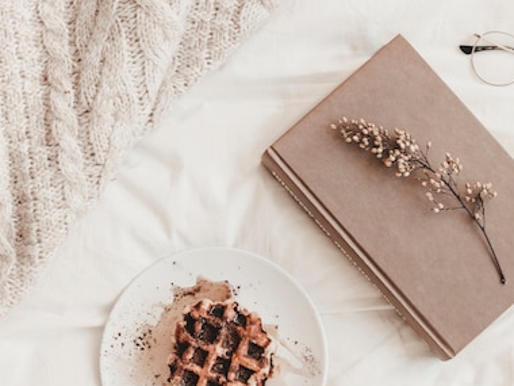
Input: What is the depth value of the dried flower sprig in cm?
Output: 104.7 cm
Input: distance from camera to the chocolate waffle in cm?
Output: 101.2 cm
Input: For this image, determine the depth of the point at <305, 262>. Answer in cm.
Output: 106.8 cm
Input: Say how far the chocolate waffle at <219, 355> is from the dried flower sprig at <424, 172>. Answer in cm.
Output: 23.7 cm
